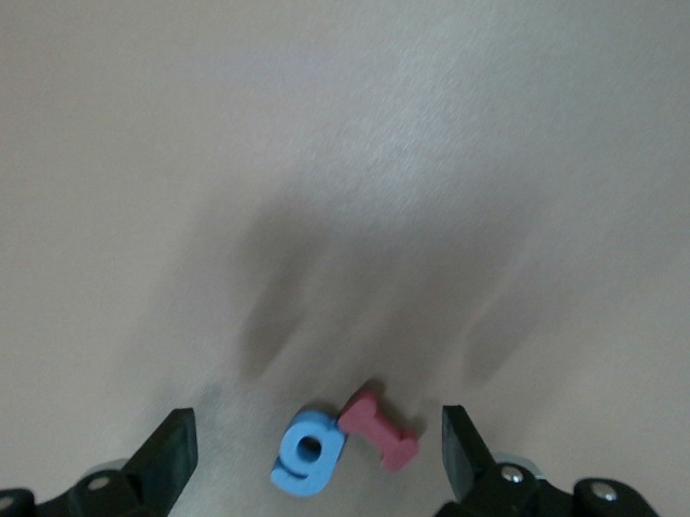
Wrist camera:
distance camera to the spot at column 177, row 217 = 16.8 centimeters
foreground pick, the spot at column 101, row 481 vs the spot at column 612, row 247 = The spot at column 101, row 481
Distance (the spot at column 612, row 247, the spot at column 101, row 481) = 18.3 centimeters
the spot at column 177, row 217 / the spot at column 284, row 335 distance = 6.5 centimeters
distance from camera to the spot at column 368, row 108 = 16.0 centimeters
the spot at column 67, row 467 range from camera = 18.2 centimeters
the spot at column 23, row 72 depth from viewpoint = 16.6 centimeters
